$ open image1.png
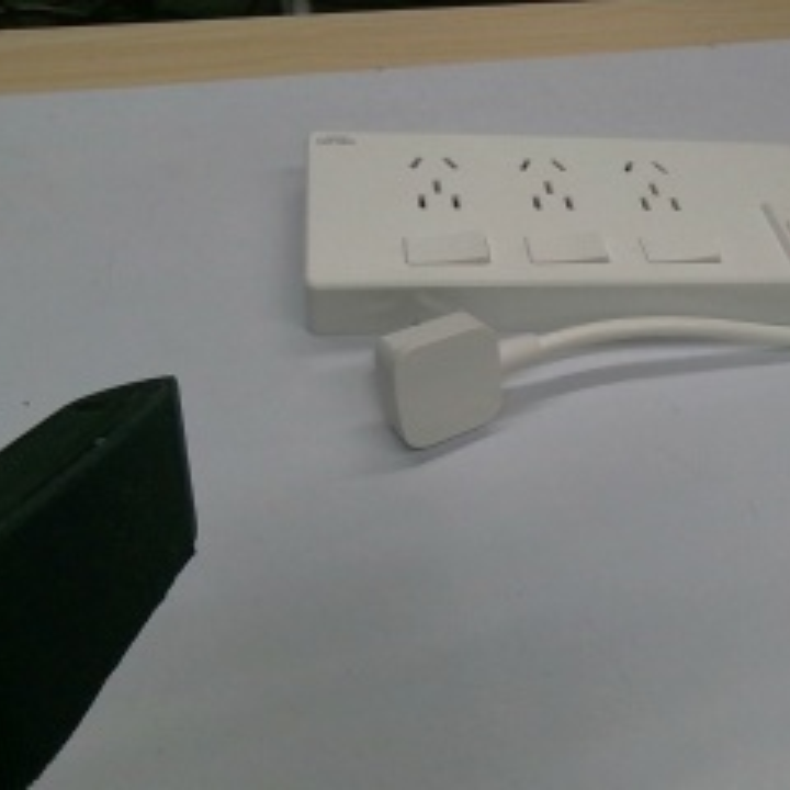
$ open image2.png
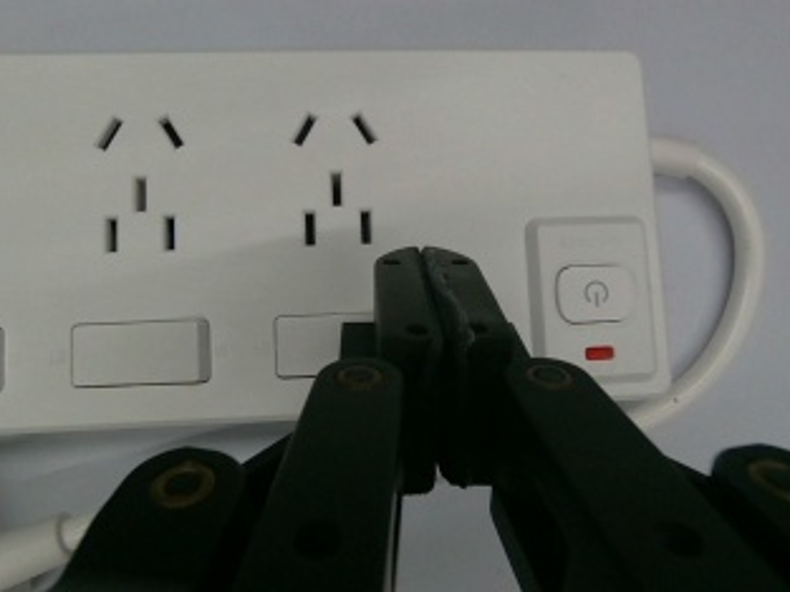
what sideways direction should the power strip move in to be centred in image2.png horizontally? right
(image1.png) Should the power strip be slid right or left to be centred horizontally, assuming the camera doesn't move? left
